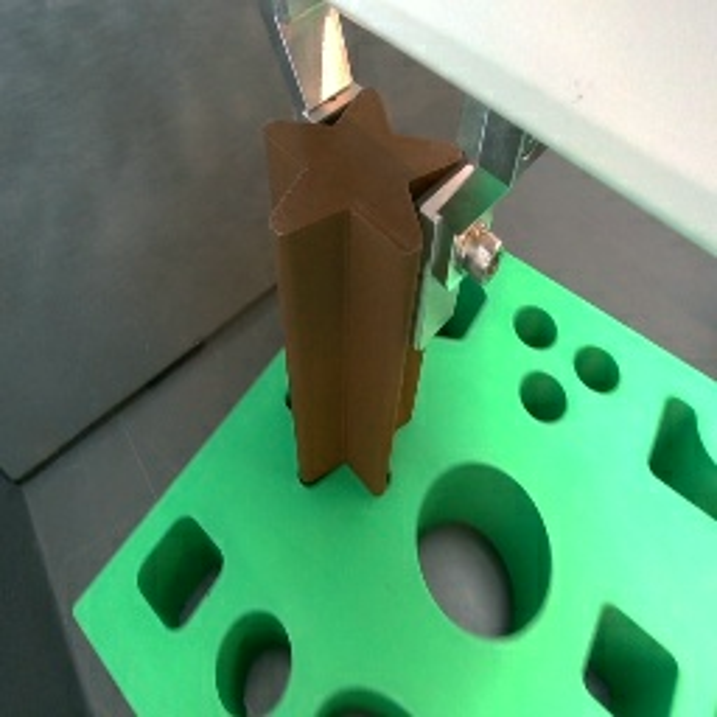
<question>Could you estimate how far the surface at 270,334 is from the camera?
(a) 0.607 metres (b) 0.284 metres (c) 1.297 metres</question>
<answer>(b) 0.284 metres</answer>
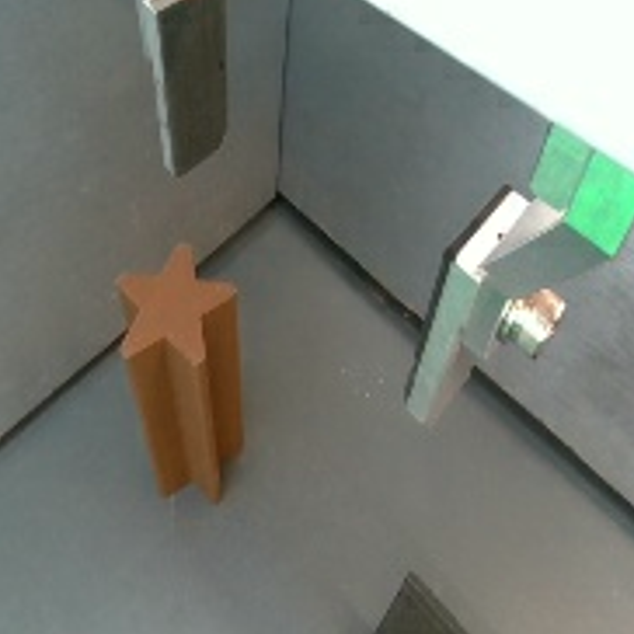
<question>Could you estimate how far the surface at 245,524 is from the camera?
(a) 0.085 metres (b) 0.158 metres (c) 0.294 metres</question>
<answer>(c) 0.294 metres</answer>
